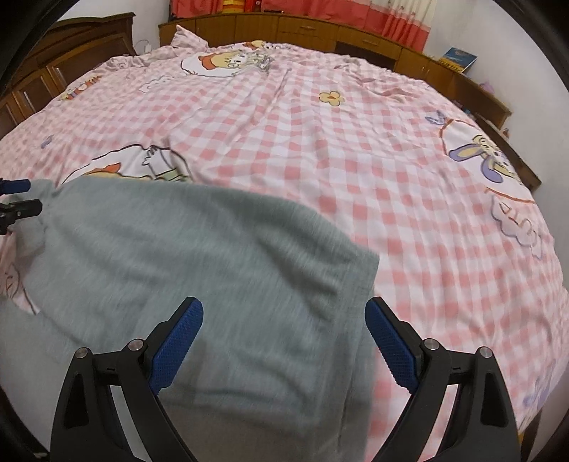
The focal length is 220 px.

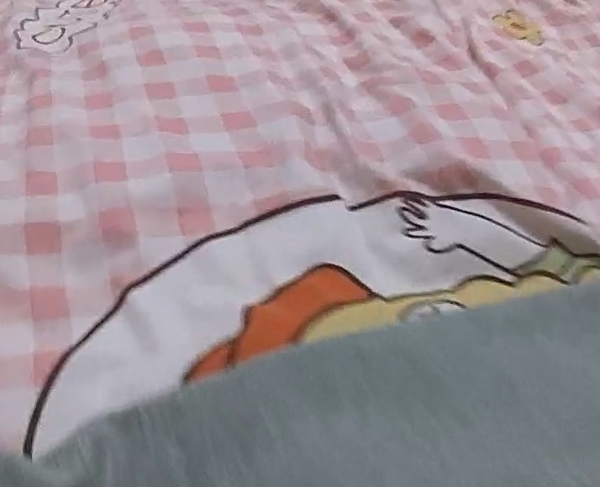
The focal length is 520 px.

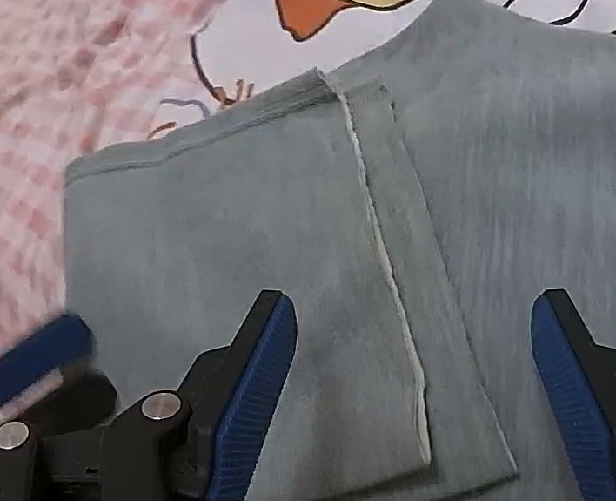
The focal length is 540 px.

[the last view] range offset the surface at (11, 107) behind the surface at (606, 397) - 46.1 centimetres
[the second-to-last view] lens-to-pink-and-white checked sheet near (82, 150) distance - 25.7 centimetres
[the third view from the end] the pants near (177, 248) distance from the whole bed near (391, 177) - 26.1 centimetres
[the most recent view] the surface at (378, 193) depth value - 15.6 centimetres
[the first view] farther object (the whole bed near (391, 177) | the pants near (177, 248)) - The whole bed
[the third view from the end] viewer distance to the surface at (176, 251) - 18.0 centimetres
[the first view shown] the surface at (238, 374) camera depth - 12.8 centimetres
